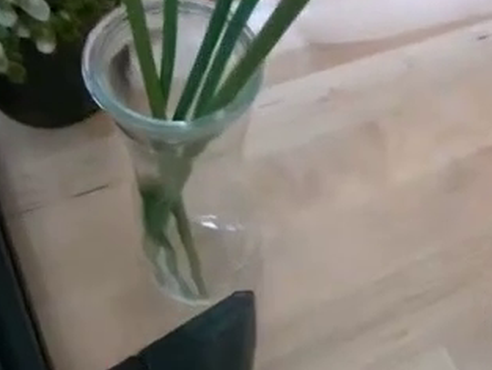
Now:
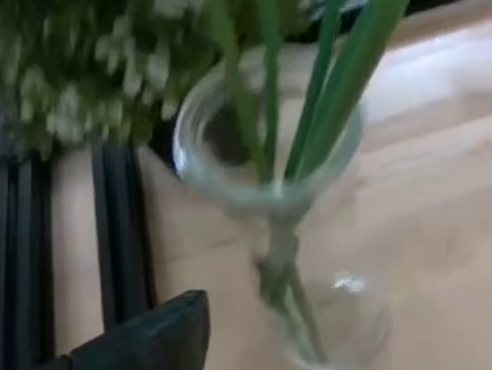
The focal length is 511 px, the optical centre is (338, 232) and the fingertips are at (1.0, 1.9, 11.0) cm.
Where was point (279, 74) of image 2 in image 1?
[176, 17]
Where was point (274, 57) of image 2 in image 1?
out of view
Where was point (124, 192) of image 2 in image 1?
out of view
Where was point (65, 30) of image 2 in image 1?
out of view
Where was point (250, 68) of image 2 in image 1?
[147, 7]
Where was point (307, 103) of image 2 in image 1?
[204, 45]
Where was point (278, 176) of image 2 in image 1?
[170, 113]
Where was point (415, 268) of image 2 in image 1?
[279, 203]
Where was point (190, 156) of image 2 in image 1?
[100, 88]
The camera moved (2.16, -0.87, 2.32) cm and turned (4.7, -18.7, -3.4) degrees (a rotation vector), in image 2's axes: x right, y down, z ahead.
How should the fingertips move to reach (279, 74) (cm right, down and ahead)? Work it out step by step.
In image 1: (176, 17)
Lens distortion: small
Without the rotation = (176, 17) rotated by (-4.7, 18.7, 3.4) degrees = (361, 69)
Shift in x = 361 - 279 = 82 px
Pixels from centre = 361 - 338 = 23 px
Depth = (focal length * move right - pixels from centre * move ahead) / shift = (511 * 2.16 - 23 * 2.32) / 82 = (1103.76 - 53.36) / 82 = 1050.4 / 82 = 12.8 cm
Right of the camera = (x - centre x) * depth / focal length = (279 - 338) * 12.8 / 511 = -1.5 cm
Down from the camera = (y - centre y) * depth / focal length = (74 - 232) * 12.8 / 511 = -4.0 cm
From the fingertips = (right, down, depth) - fingertips = (-1.5, -4.0, 12.8) - (1.0, 1.9, 11.0) = (-2.5, -5.9, 1.8) cm
Between the fingers? no
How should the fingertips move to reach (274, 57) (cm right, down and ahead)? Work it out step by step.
In image 1: out of view, so can't triangulate
Depth by eye ≈ 12.8 cm
Right of the camera = (x - centre x) * depth / focal length = (274 - 338) * 12.8 / 511 = -1.6 cm
Down from the camera = (y - centre y) * depth / focal length = (57 - 232) * 12.8 / 511 = -4.4 cm
From the fingertips = (right, down, depth) - fingertips = (-1.6, -4.4, 12.8) - (1.0, 1.9, 11.0) = (-2.6, -6.3, 1.8) cm
Between the fingers? no
